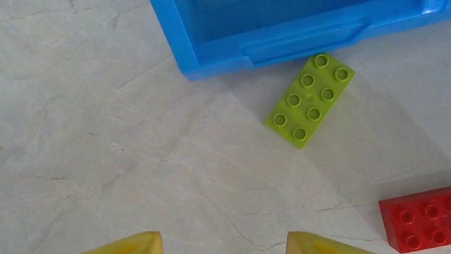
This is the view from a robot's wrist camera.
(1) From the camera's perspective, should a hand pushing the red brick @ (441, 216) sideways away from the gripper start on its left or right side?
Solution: left
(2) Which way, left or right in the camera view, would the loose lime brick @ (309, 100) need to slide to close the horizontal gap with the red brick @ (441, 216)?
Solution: right
